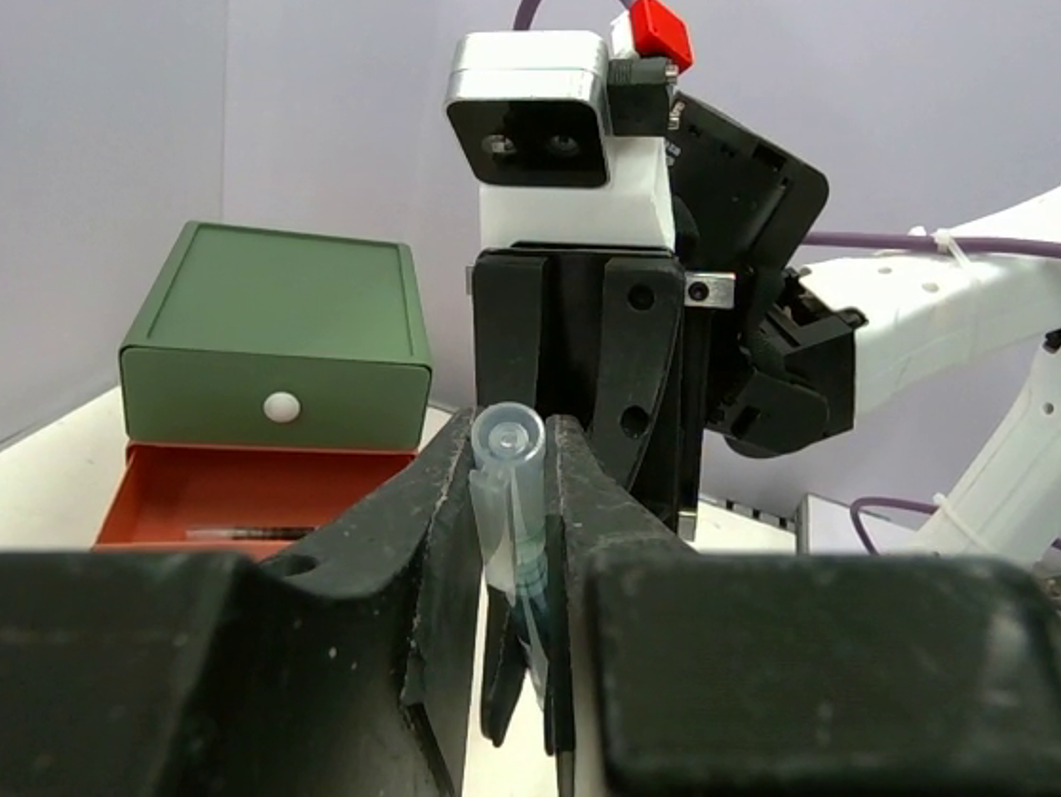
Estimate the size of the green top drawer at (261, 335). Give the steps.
True span ≈ 17.9 cm
Edge pixels: (130, 331), (427, 341)
Apparent span = √((427 − 130)² + (341 − 331)²) = 297 px
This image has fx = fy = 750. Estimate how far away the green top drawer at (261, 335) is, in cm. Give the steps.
Distance from the camera = focal length × true span ÷ apparent span = 750 × 17.9 ÷ 297 = 45.2 cm
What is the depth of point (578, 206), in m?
0.22
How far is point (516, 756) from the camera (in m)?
0.50
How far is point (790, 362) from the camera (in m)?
0.31
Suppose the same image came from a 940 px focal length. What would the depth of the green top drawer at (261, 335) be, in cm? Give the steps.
Distance from the camera = focal length × true span ÷ apparent span = 940 × 17.9 ÷ 297 = 56.7 cm
